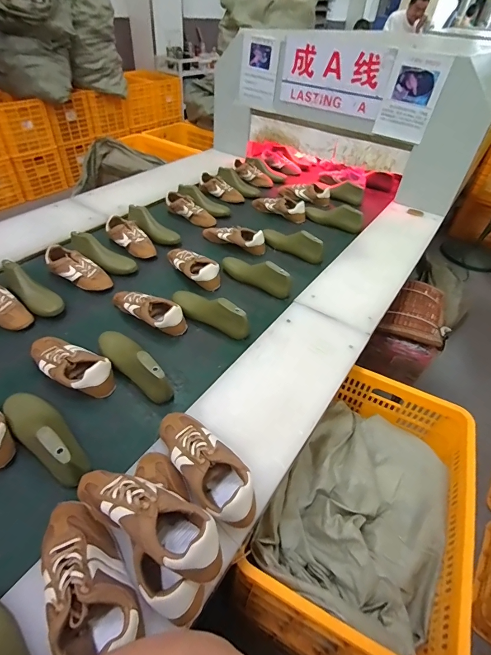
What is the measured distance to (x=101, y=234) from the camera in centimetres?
133.7

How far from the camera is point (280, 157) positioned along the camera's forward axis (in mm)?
1996

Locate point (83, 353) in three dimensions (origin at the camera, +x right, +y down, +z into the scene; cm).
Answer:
(-39.8, 6.3, 86.0)

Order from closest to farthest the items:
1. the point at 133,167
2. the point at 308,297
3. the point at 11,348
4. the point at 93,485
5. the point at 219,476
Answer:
the point at 93,485 → the point at 219,476 → the point at 11,348 → the point at 308,297 → the point at 133,167

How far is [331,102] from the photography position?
63.65 inches

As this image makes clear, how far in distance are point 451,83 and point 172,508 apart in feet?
5.632

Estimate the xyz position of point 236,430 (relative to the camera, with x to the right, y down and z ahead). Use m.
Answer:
(-0.020, 0.220, 0.744)

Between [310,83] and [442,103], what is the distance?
22.92 inches

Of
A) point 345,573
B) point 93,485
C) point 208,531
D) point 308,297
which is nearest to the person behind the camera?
point 208,531

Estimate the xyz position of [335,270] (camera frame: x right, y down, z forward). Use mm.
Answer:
(313, -198, 1212)

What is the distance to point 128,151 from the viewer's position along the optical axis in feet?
6.360

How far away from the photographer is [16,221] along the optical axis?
123.7 cm

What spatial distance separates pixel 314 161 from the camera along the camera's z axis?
81.65 inches

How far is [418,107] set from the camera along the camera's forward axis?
1441mm

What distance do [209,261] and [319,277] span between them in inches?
14.58

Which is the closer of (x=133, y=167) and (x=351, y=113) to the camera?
(x=351, y=113)

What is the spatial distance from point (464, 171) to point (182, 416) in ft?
5.011

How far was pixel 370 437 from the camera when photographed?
0.985 meters

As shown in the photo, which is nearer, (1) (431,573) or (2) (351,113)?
(1) (431,573)

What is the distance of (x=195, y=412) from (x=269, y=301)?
1.627ft

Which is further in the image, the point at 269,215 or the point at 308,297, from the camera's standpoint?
the point at 269,215

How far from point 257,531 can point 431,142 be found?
1622 mm

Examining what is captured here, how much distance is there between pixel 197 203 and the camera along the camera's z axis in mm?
1492
